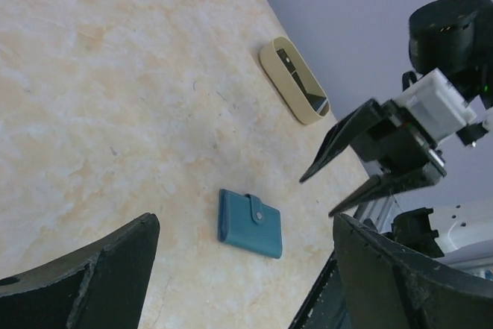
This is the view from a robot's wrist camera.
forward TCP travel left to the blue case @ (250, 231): 0.14 m.
